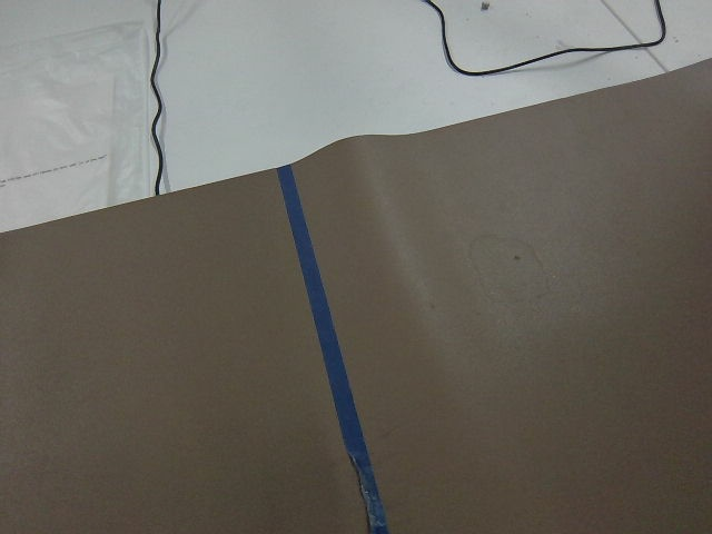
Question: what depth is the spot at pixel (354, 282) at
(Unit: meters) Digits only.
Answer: 0.306

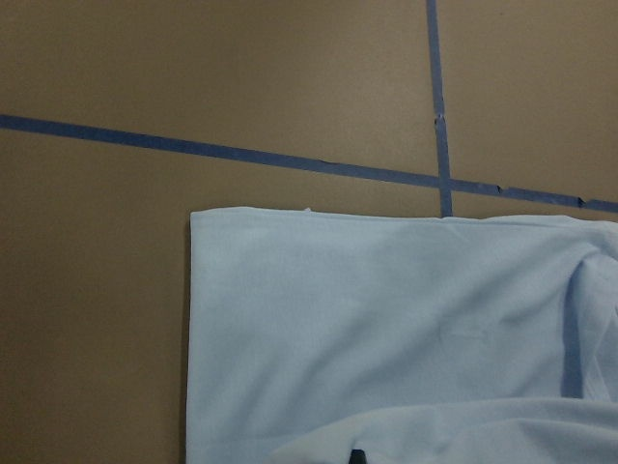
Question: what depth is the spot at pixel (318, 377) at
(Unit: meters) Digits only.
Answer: 0.288

